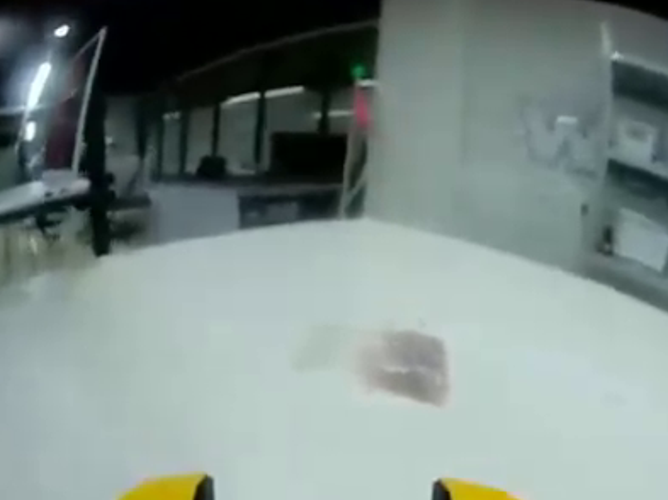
Is the spot at column 211, row 194 nearer the camera than the spot at column 480, row 155 is?
=> yep
Please tell me the depth of the spot at column 515, row 130 as seen from the camera.
=> About 2.30 m from the camera.
Guess how far the spot at column 279, row 470 is from the lens.
=> About 0.17 m.
I want to know how far the spot at column 403, row 107 is from the camera.
=> About 2.57 m.
How far apart, point to point, are the spot at column 480, row 155 and the spot at column 403, row 107?
=> 0.66 m or so.
